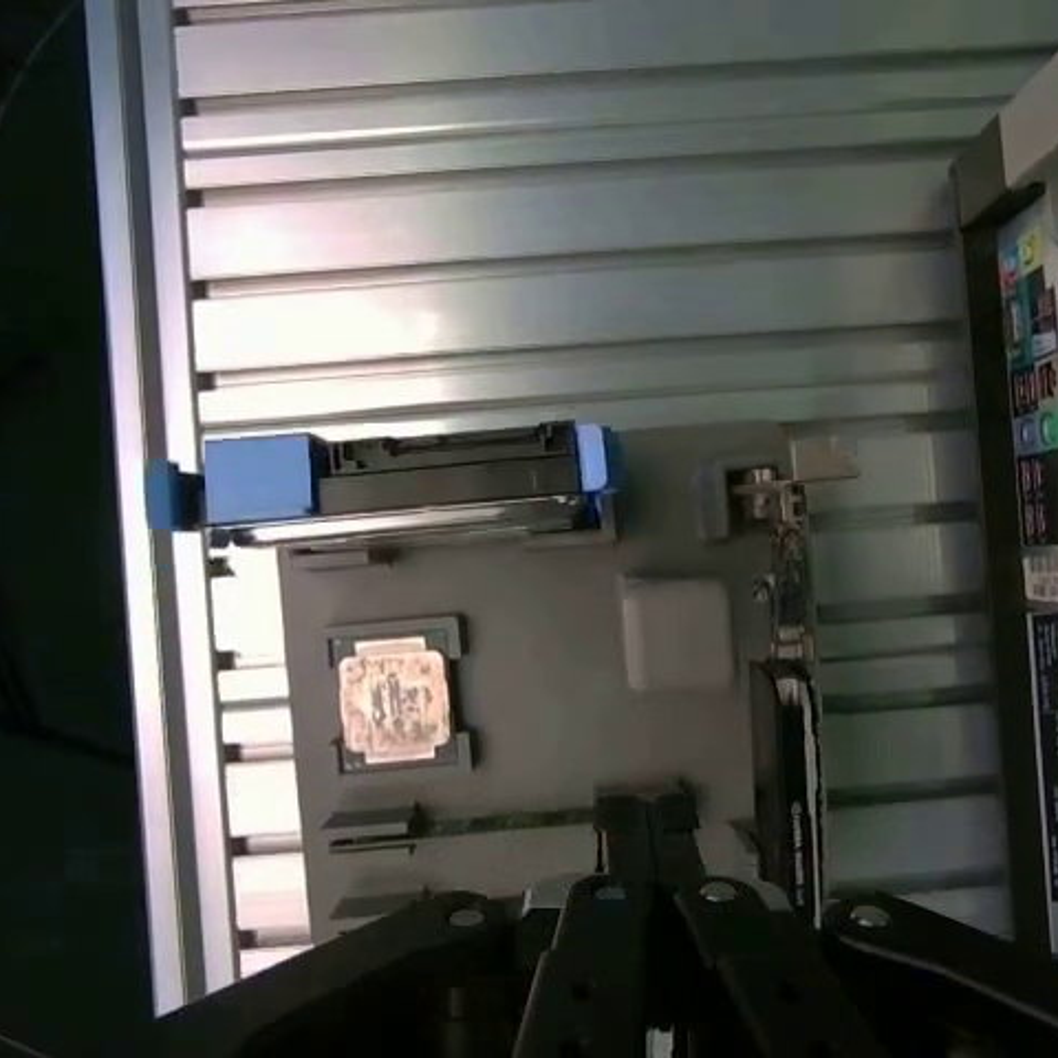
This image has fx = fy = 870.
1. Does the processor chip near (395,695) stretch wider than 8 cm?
nope
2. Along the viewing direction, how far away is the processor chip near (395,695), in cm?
34.9
